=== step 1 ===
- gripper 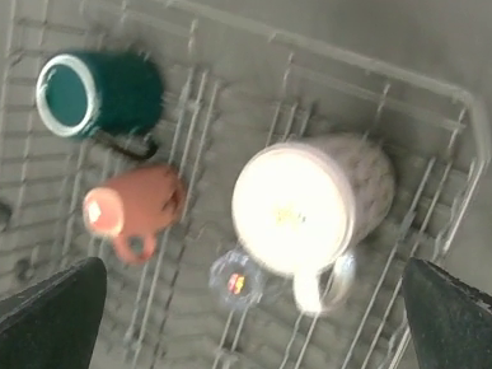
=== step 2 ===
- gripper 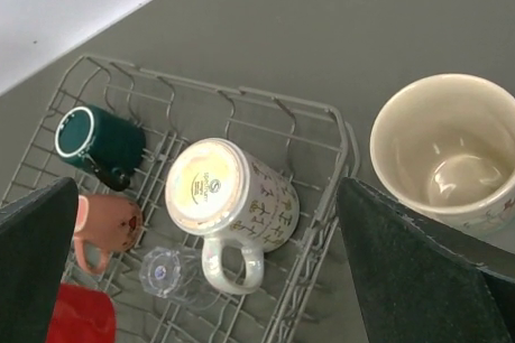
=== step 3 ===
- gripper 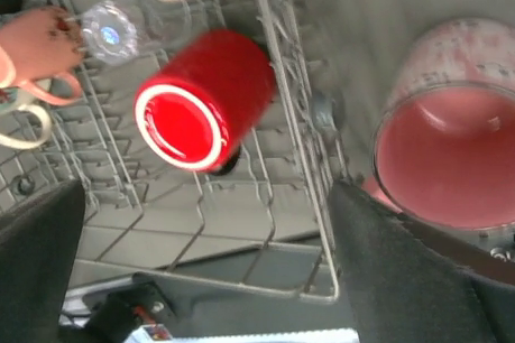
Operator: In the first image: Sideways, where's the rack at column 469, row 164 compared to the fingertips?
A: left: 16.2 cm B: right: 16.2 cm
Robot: B
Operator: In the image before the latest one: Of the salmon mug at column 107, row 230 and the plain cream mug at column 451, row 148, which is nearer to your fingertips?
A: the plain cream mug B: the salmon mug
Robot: A
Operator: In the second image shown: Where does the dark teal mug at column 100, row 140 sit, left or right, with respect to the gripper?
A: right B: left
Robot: B
